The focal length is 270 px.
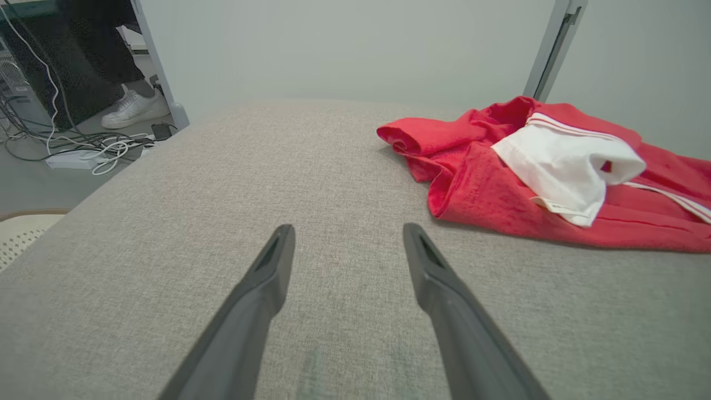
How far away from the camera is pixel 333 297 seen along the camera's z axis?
0.171m

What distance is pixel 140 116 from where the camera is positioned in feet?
4.205

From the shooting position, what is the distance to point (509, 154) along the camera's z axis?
0.233 m

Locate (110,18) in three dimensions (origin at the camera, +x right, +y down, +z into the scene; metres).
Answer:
(-0.938, -0.745, 0.980)

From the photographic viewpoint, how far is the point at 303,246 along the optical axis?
198 millimetres

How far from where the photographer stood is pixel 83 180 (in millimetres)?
934

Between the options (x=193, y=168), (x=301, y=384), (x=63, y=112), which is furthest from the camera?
(x=63, y=112)

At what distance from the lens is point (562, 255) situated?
0.622 ft

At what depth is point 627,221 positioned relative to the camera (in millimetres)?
196

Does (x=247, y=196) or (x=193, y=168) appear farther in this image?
(x=193, y=168)

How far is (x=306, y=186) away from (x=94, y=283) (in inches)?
6.61

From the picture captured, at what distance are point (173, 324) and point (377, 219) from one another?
0.497 ft

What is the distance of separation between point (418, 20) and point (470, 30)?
11.8 centimetres

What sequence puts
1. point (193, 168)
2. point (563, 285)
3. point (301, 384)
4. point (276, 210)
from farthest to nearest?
point (193, 168), point (276, 210), point (563, 285), point (301, 384)

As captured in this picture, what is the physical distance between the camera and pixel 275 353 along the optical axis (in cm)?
15.1

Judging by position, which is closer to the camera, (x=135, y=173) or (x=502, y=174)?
(x=502, y=174)

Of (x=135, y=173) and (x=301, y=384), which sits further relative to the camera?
(x=135, y=173)

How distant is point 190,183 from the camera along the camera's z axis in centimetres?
25.6

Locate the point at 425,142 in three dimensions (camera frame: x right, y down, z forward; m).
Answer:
(0.062, -0.063, 0.244)

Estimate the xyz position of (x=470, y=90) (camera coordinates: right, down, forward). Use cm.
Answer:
(28.9, -30.7, 68.0)

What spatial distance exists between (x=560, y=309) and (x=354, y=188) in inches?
6.69

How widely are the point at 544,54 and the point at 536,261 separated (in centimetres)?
66.4

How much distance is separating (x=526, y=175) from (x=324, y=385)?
0.207m
